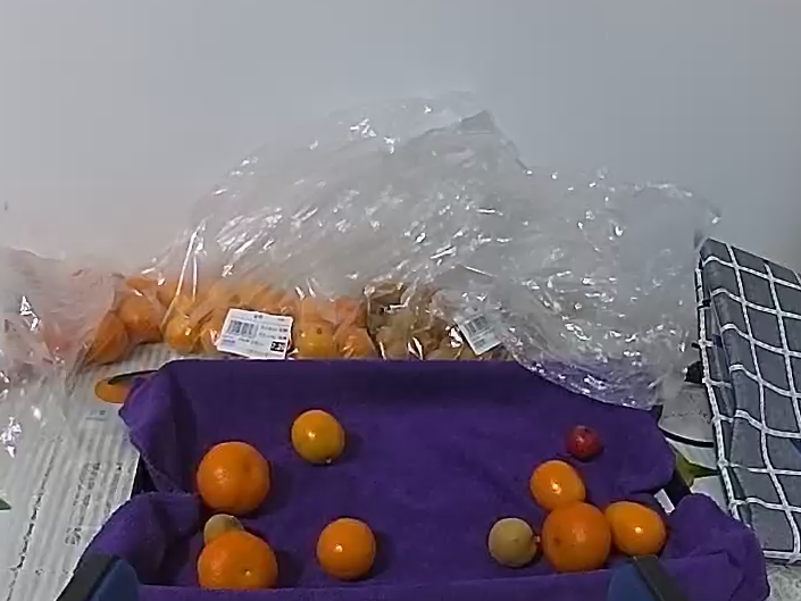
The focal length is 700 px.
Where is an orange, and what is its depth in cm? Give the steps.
Pixel: (230, 477)
Edge pixels: (195, 478), (269, 478)
Size in the image = 269 - 195 = 74 px
True size ≈ 4.2 cm
Depth = focal length × true size / size in the image = 700 × 4.2 / 74 = 39.7 cm
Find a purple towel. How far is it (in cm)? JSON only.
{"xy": [444, 441], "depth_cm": 47.4}
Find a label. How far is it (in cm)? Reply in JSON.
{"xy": [249, 333], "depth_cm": 53.9}
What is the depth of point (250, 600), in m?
0.313
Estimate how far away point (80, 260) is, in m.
0.607
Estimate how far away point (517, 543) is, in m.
0.371
